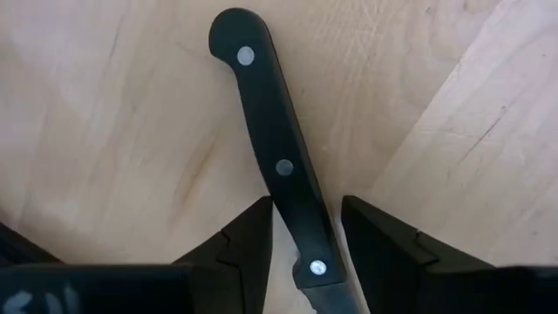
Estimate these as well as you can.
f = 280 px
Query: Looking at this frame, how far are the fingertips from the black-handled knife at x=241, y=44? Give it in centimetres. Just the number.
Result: 6.4
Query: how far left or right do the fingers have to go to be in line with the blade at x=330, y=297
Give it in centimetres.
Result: 0.5 to the right
